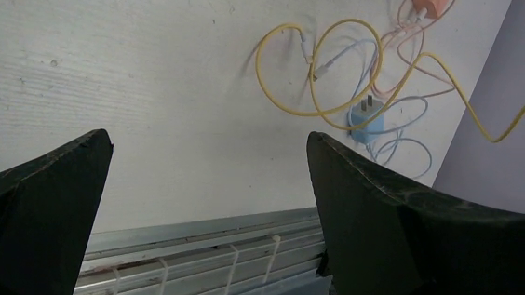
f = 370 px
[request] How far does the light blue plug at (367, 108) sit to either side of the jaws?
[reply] That's 18.9 cm right.
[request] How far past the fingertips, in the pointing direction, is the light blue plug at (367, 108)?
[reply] Approx. 20.1 cm.
